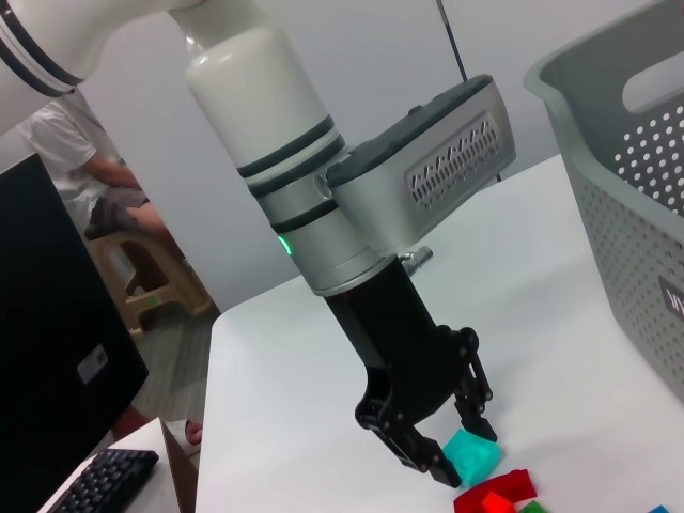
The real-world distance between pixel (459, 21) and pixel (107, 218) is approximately 204.0cm.
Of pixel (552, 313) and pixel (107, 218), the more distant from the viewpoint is pixel (107, 218).
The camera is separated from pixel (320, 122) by 32.1cm.
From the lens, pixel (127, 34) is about 65.3cm away.
